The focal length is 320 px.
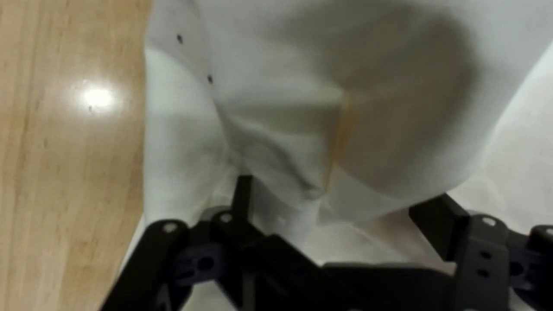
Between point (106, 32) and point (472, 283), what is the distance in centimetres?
18.7

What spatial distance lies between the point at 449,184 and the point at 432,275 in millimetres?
57

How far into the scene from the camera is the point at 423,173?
0.13m

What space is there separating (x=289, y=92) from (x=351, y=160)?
44mm

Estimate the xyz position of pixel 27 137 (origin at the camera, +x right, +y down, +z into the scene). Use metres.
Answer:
(-0.135, -0.010, 0.171)

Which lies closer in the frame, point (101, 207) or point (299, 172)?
point (299, 172)

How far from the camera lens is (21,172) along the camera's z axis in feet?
0.57

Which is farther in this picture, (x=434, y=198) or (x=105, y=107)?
(x=105, y=107)

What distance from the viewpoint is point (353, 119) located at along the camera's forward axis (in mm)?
149

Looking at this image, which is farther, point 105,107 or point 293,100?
point 105,107

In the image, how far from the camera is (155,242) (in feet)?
0.32

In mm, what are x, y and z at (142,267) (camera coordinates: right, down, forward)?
(-38, 31, 89)

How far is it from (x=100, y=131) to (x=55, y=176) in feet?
0.12

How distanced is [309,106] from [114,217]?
125mm

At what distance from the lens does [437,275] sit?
9.2 cm

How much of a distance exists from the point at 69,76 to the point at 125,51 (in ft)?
0.11

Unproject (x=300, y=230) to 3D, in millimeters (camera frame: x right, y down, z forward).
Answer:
(12, 38, 159)

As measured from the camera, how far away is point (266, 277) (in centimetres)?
8.4

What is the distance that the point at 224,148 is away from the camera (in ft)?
0.53

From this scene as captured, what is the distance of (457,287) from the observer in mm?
77

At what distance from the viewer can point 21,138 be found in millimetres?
171
